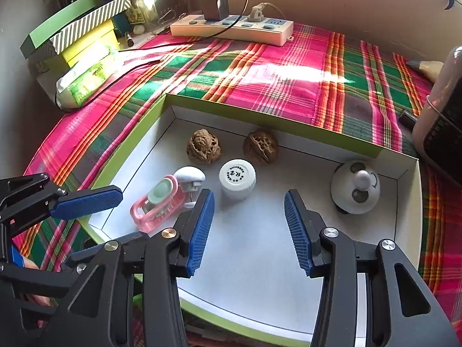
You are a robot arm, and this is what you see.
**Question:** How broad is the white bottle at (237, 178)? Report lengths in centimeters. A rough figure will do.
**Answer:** 3 cm

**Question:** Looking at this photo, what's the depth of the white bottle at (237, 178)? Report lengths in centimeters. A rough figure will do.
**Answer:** 14 cm

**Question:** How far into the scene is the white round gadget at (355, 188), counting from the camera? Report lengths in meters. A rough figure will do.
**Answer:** 0.13 m

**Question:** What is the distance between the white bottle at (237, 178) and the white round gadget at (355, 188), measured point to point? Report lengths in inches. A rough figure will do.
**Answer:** 3 in

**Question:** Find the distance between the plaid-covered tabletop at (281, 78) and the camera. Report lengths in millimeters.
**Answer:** 240 mm

